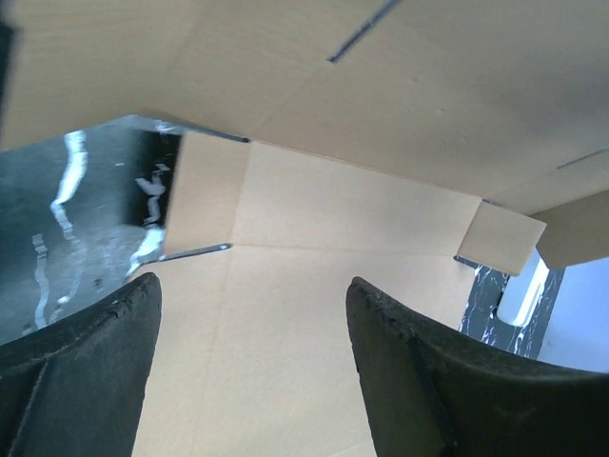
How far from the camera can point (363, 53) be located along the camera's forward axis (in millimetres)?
177

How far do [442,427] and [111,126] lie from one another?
0.162 m

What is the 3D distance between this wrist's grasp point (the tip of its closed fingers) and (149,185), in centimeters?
7.7

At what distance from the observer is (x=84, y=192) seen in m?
0.167

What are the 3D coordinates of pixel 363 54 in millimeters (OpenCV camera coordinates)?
(25, -73, 177)

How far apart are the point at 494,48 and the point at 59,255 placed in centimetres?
21.1

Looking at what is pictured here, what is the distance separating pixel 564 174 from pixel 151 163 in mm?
340

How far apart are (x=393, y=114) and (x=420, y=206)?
0.137 meters

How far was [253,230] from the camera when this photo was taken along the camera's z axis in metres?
0.236

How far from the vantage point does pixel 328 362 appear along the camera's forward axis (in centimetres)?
32.1

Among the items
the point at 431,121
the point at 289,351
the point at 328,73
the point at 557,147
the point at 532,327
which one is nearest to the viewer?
the point at 328,73

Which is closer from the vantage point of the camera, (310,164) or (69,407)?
(69,407)

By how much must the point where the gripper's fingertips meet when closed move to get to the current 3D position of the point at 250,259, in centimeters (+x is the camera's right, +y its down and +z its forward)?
(-1.3, -0.1, 9.3)

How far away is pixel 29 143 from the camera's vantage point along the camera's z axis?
0.147 meters

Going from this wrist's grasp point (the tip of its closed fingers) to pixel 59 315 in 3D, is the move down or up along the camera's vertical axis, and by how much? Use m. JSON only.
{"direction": "down", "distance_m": 0.020}

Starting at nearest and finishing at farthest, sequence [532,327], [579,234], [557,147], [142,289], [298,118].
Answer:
1. [142,289]
2. [298,118]
3. [557,147]
4. [579,234]
5. [532,327]

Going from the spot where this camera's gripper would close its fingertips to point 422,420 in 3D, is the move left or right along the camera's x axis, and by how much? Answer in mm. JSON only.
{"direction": "right", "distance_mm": 42}

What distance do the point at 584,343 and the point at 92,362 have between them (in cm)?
82.2

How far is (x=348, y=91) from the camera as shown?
201 millimetres

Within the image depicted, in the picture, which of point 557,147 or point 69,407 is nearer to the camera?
point 69,407

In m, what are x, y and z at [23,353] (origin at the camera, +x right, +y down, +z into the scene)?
(-0.053, 0.024, 0.072)

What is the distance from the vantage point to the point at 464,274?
448 millimetres

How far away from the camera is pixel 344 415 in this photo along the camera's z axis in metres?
0.357

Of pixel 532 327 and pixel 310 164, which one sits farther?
pixel 532 327

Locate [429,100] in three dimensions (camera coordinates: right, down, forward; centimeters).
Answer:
(6.4, -6.7, 22.3)

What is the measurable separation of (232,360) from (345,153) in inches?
5.78

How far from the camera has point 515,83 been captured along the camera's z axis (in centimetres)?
22.2
